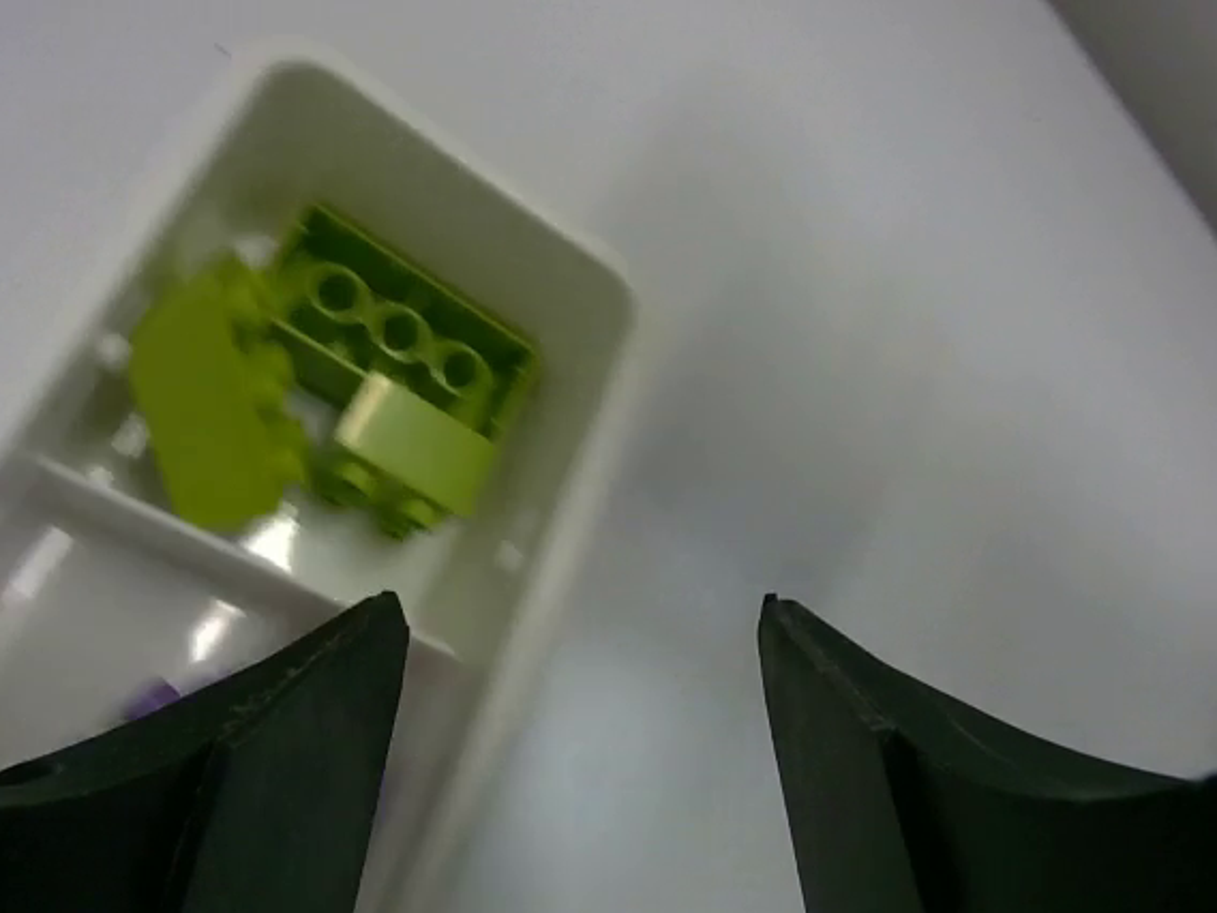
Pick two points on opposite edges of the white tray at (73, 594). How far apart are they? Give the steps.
True span ≈ 9.6 cm
Edges: (52, 379), (549, 635)
Span in pixels = sqrt((549 - 52)^2 + (635 - 379)^2) = 559 px
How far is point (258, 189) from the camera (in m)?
0.174
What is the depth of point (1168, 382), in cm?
43.5
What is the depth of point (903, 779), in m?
0.078
